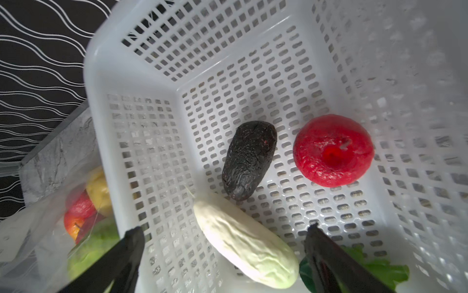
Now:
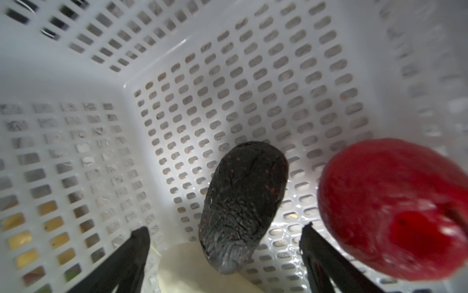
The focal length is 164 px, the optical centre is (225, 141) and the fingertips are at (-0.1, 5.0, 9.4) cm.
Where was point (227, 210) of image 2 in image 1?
[239, 153]
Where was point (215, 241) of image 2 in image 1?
[232, 174]
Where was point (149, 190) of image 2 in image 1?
[188, 158]
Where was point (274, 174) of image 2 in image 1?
[266, 133]
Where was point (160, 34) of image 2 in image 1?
[204, 59]
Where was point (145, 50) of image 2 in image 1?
[193, 68]
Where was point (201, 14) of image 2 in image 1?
[229, 47]
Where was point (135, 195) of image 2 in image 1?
[180, 159]
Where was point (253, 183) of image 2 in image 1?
[254, 137]
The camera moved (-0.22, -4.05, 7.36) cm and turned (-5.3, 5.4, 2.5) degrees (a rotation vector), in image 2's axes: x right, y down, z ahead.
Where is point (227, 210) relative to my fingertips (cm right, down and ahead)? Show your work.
Same point in image 1: (239, 153)
Lens distortion: small
Corrected for the turn = (239, 153) rotated by (5.3, -5.4, -2.5) degrees = (224, 138)
Disparity in y = 138 − 210 = -72 px
Pixels from centre = 138 − 141 = -3 px
Depth = (focal length × move down − pixels from centre × move ahead) / disparity = (164 × (-4.05) − (-3) × 7.36) / (-72) = (-664.2 − (-22.08)) / (-72) = -642.12 / (-72) = 8.9 cm
Right of the camera ≈ 0.1 cm
Down from the camera ≈ 3.5 cm
From the fingertips = (right, down, depth) − fingertips = (0.1, 3.5, 8.9) − (-0.1, 5.0, 9.4) = (0.2, -1.5, -0.5) cm
Between the fingers? maybe
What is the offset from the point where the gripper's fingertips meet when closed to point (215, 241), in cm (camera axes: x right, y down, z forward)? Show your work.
Same point in image 1: (232, 174)
Lens distortion: small
Corrected for the turn = (232, 174) rotated by (5.3, -5.4, -2.5) degrees = (218, 158)
Disparity in y = 158 − 241 = -83 px
Pixels from centre = 158 − 141 = 17 px
Depth = (focal length × move down − pixels from centre × move ahead) / disparity = (164 × (-4.05) − 17 × 7.36) / (-83) = (-664.2 − 125.12) / (-83) = -789.32 / (-83) = 9.5 cm
Right of the camera ≈ -0.6 cm
Down from the camera ≈ 5.4 cm
From the fingertips = (right, down, depth) − fingertips = (-0.6, 5.4, 9.5) − (-0.1, 5.0, 9.4) = (-0.5, 0.4, 0.1) cm
Between the fingers? yes
